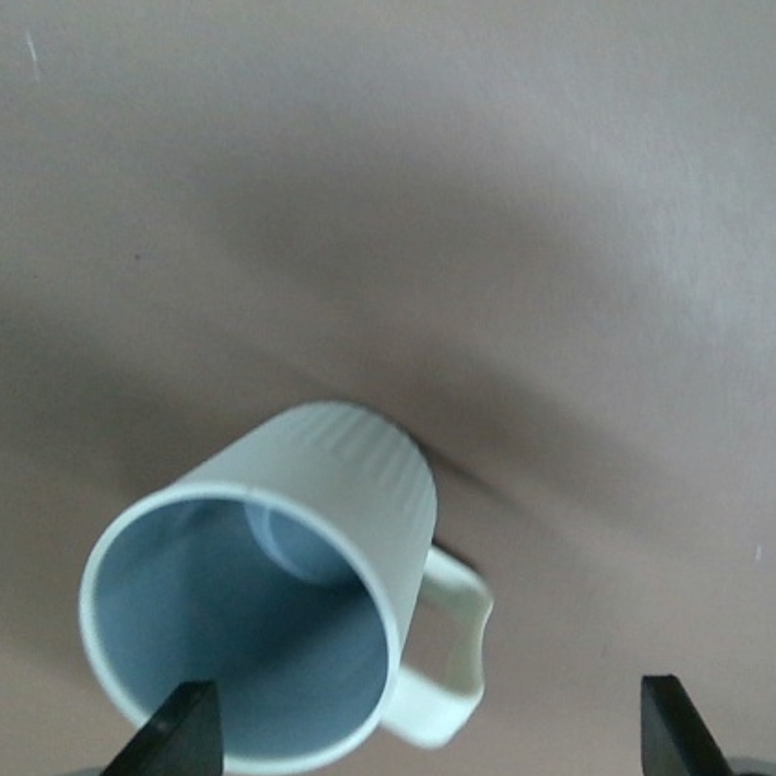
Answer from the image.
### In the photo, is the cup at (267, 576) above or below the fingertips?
The cup at (267, 576) appears above the fingertips in the photo.

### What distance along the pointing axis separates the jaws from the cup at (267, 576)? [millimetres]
100 mm in the pointing direction.

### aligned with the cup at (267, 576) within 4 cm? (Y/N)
N

